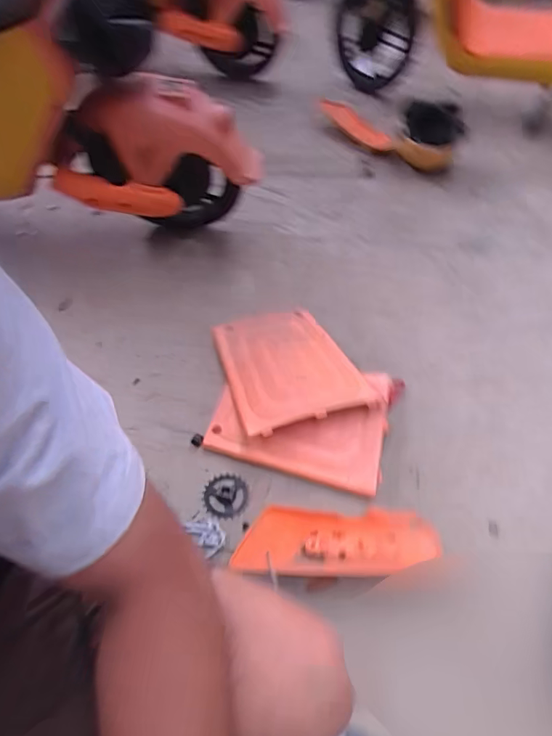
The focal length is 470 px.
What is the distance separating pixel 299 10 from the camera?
1956 mm

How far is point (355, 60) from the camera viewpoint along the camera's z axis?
69.77 inches

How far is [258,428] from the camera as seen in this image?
882 mm

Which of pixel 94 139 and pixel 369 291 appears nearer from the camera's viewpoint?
pixel 94 139

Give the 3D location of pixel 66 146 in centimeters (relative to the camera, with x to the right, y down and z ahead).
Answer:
(-45.8, -48.3, 103.3)

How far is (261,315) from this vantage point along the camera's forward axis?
1127 mm

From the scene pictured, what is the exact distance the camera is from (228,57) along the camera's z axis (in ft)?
5.57

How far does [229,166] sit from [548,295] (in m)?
0.84

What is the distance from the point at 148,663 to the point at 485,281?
4.314ft

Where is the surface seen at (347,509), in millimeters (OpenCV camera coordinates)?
(132, 261, 874)

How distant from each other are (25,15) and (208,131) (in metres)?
0.36

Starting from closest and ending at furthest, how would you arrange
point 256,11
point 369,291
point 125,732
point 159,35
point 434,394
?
1. point 125,732
2. point 434,394
3. point 369,291
4. point 256,11
5. point 159,35

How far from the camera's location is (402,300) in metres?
1.24

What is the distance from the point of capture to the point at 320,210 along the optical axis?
1.39 metres

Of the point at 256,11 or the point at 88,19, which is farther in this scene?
the point at 256,11

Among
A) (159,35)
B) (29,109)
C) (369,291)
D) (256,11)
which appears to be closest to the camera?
(29,109)

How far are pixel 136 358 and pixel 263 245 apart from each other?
48.2 cm

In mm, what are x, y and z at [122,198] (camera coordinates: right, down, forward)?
(-353, -390, 1087)

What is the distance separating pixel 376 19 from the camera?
5.538ft

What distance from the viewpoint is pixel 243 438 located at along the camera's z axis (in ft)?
2.93

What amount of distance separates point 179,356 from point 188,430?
0.20 meters

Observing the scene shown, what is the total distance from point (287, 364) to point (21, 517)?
0.79m
